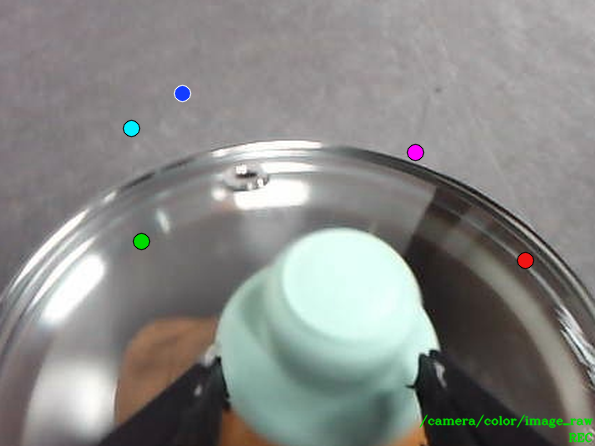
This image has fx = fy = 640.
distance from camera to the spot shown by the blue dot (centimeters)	42.8
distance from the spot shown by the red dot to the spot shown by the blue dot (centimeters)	29.6
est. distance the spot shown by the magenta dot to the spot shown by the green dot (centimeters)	26.8
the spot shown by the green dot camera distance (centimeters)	18.1
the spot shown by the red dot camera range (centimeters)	18.9
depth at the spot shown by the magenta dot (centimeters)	41.4
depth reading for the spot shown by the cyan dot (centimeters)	40.2
